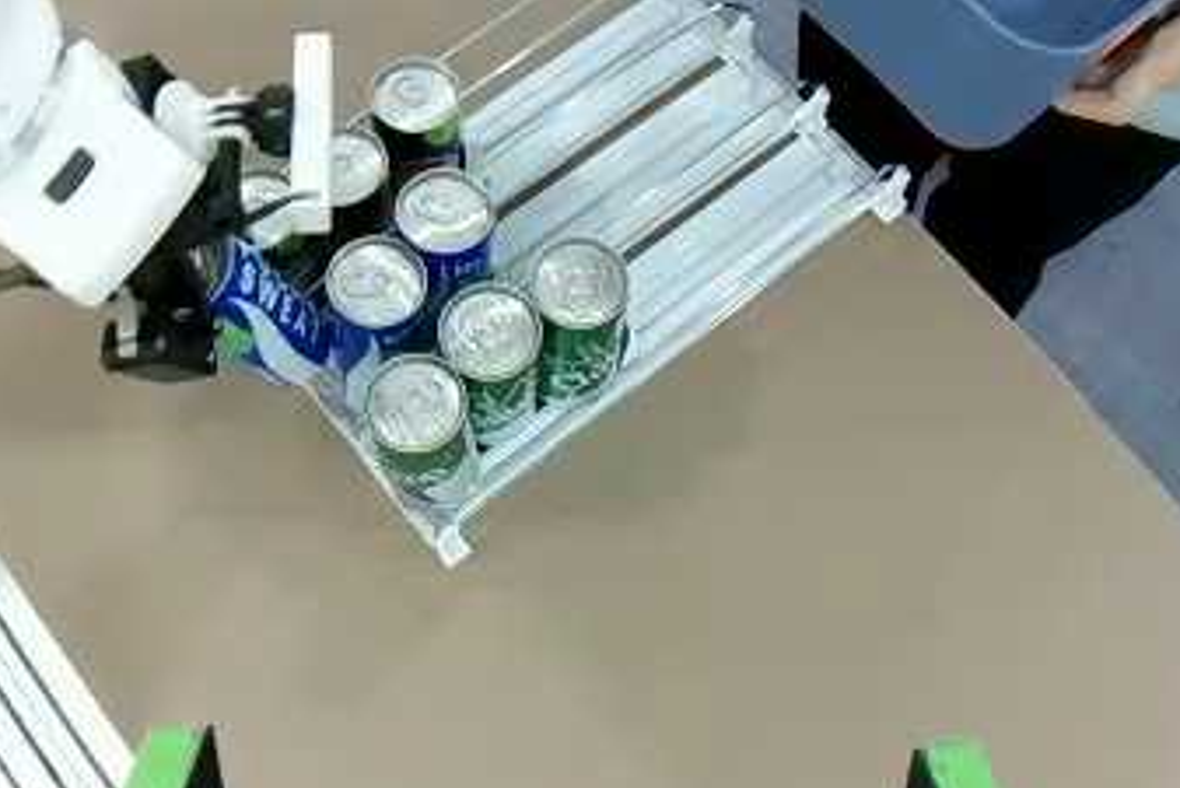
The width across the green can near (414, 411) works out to 4.8 cm.
